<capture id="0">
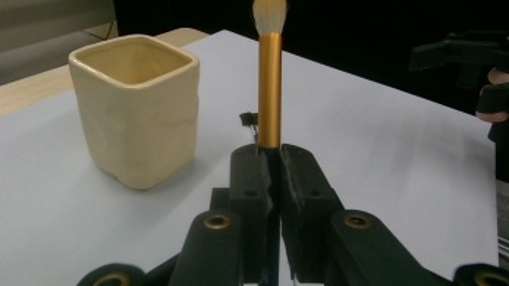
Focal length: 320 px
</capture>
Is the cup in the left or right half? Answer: left
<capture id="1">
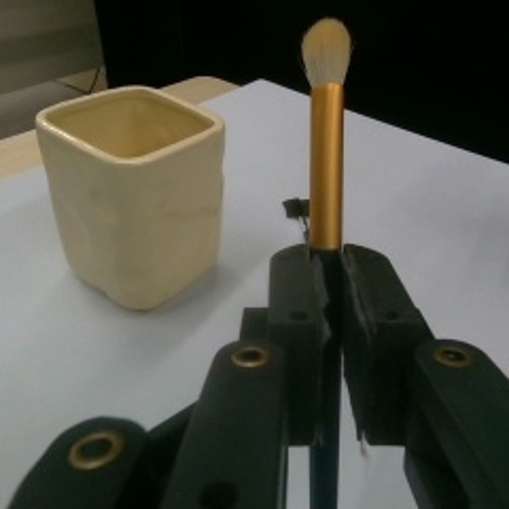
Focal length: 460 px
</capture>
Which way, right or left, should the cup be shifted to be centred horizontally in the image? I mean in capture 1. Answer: right
